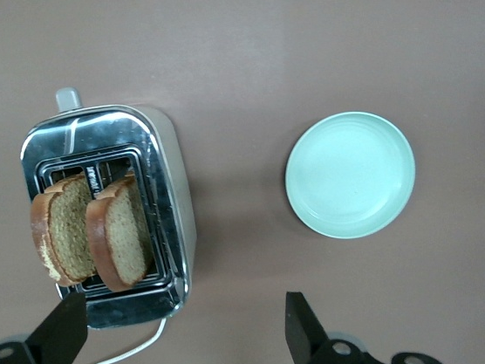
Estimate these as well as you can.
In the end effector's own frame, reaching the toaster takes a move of 95 millimeters left, 76 millimeters up and 188 millimeters forward.
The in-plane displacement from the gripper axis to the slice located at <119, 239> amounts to 79 millimeters left and 21 millimeters down.
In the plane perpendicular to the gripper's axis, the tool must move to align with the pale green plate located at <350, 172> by 233 millimeters right and 28 millimeters up.
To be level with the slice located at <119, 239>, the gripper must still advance 172 millimeters.
